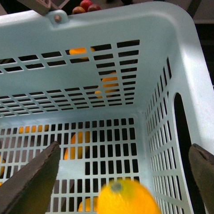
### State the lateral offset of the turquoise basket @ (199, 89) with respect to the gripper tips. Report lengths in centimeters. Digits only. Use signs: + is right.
6.1

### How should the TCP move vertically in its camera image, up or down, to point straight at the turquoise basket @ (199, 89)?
up

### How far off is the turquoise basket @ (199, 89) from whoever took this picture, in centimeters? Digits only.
13.6

